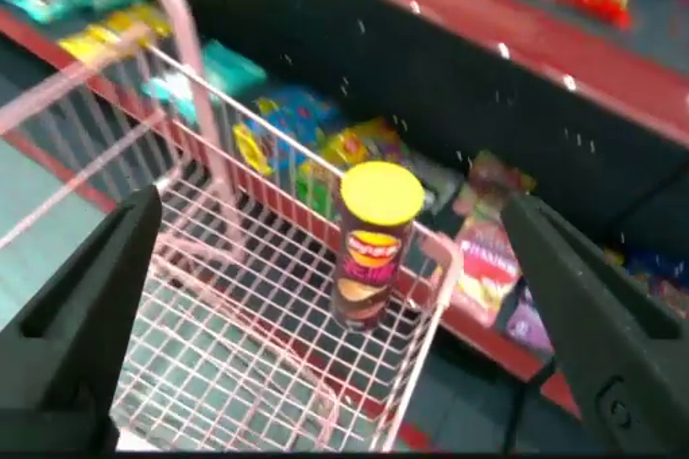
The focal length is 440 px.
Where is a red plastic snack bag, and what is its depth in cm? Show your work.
Location: (492, 270)
Opposite edges: (483, 324), (490, 220)
Size in pixels = √((490 − 483)² + (324 − 220)²) = 104 px
Real size ≈ 17.0 cm
Depth = focal length × real size ÷ size in pixels = 440 × 17.0 ÷ 104 = 71.9 cm
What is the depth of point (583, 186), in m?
0.765
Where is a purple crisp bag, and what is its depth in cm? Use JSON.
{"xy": [525, 328], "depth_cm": 66.2}
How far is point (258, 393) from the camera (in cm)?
100.0
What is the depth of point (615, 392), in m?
0.085
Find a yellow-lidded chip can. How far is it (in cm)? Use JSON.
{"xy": [380, 200], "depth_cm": 37.8}
